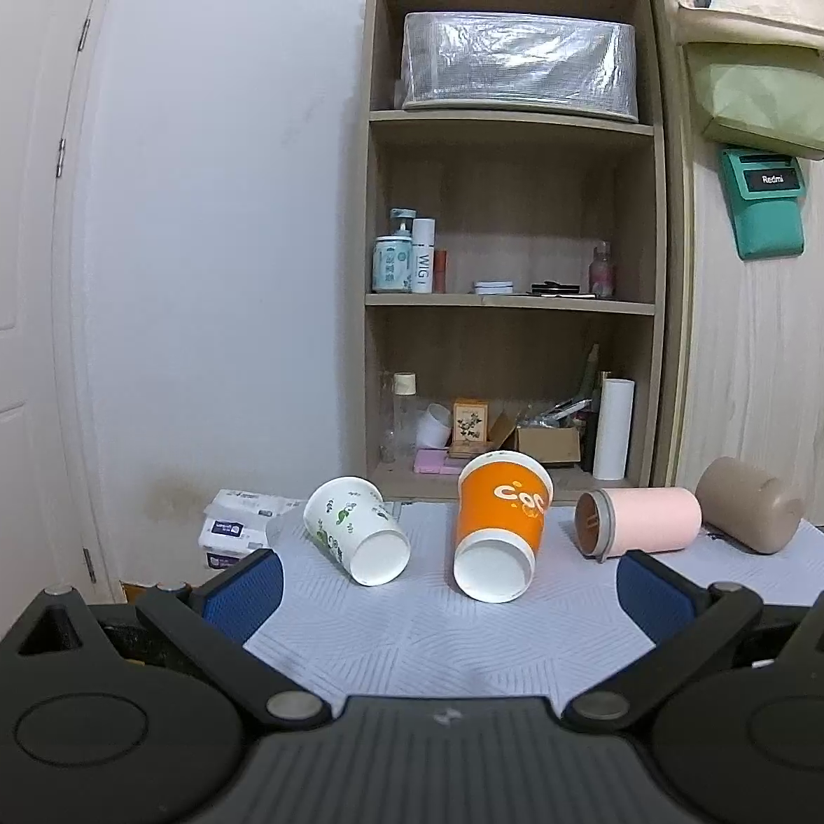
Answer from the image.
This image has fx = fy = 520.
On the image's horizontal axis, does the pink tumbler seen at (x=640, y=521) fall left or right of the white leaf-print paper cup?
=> Right
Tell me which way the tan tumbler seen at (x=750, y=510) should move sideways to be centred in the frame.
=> Left
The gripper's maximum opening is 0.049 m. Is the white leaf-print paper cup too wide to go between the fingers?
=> Yep
